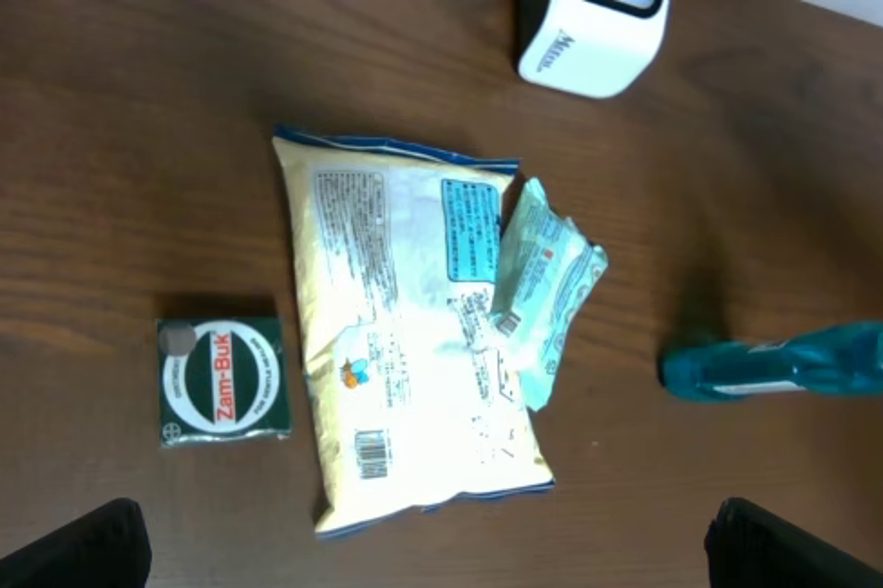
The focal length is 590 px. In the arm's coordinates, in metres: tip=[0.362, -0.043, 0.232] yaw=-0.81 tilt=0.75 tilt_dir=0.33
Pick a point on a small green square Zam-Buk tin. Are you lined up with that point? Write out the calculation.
Small green square Zam-Buk tin: pixel (223, 353)
Where the gripper would land, going straight down: (258, 474)
Error right in the image ≈ -0.023 m
Error up in the image ≈ 0.060 m
Image right, in the arm's axes = (cos(yaw), sin(yaw)) = (cos(-0.81), sin(-0.81)) = (0.689, -0.724)
Image up, in the arm's axes = (-sin(yaw), cos(yaw)) = (0.724, 0.689)
Move = error right × image right + error up × image up = -0.023 × (0.689, -0.724) + 0.060 × (0.724, 0.689) = (0.028, 0.058) m
Target = tip + move = (0.362, -0.043) + (0.028, 0.058) = (0.390, 0.015) m
Distance to move = √(0.028² + 0.058²) = 0.064 m
Lined up (within 0.02 m)? 0.064 ≥ 0.02, so no
